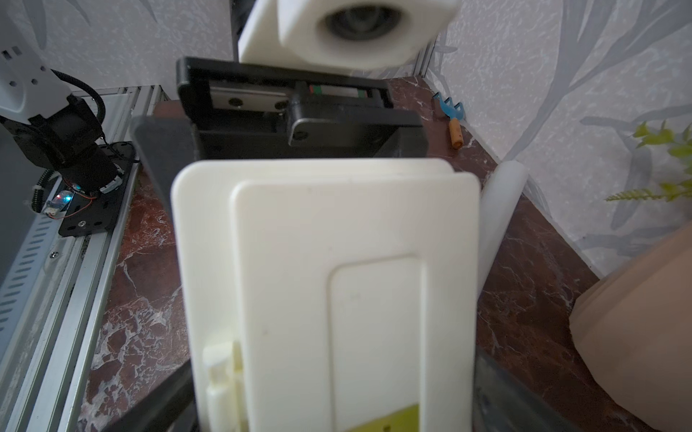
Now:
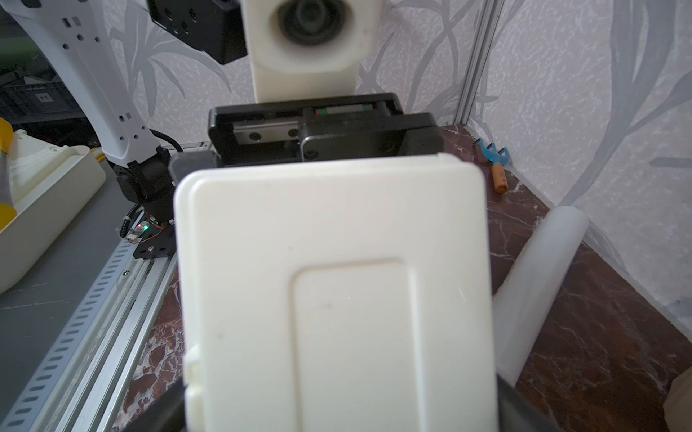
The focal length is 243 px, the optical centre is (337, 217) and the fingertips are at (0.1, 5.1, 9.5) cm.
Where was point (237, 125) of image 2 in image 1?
[214, 84]
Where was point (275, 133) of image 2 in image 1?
[259, 102]
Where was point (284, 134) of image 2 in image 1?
[270, 105]
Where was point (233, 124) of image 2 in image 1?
[208, 83]
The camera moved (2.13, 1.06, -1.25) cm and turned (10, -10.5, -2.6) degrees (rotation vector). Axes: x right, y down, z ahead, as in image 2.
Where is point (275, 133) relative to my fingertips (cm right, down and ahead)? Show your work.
Same point in image 1: (259, 102)
Lens distortion: small
Corrected for the turn = (259, 102) rotated by (-10, 10.5, 2.6) degrees = (313, 152)
Parallax in x = 313 − 275 = 38 px
Pixels from centre = 313 − 337 = -24 px
Depth = (focal length × move right − pixels from centre × move ahead) / parallax = (243 × 2.13 − (-24) × (-1.25)) / 38 = (517.59 − 30) / 38 = 487.59 / 38 = 12.8 cm
Right of the camera ≈ -3.3 cm
Down from the camera ≈ -4.1 cm
Offset = (right, down, depth) − fingertips = (-3.3, -4.1, 12.8) − (0.1, 5.1, 9.5) = (-3.4, -9.2, 3.3) cm
Between the fingers? no
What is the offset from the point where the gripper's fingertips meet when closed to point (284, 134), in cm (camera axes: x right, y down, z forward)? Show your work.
Same point in image 1: (270, 105)
Lens distortion: small
Corrected for the turn = (270, 105) rotated by (-10, 10.5, 2.6) degrees = (322, 154)
Parallax in x = 322 − 284 = 38 px
Pixels from centre = 322 − 337 = -15 px
Depth = (focal length × move right − pixels from centre × move ahead) / parallax = (243 × 2.13 − (-15) × (-1.25)) / 38 = (517.59 − 18.75) / 38 = 498.84 / 38 = 13.1 cm
Right of the camera ≈ -2.9 cm
Down from the camera ≈ -4.2 cm
Offset = (right, down, depth) − fingertips = (-2.9, -4.2, 13.1) − (0.1, 5.1, 9.5) = (-3.0, -9.3, 3.6) cm
Between the fingers? no
